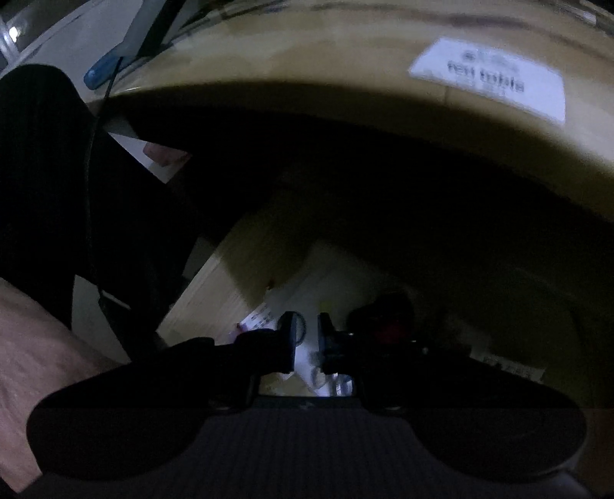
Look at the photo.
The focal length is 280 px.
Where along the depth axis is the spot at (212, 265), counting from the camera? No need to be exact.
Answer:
The depth is 0.27 meters.
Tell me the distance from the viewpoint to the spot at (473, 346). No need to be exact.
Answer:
Depth: 0.22 meters.
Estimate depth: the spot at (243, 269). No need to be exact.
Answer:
Approximately 0.29 meters.
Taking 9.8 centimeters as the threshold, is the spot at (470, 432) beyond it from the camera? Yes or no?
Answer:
No.
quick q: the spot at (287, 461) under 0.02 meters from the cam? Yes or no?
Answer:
No.
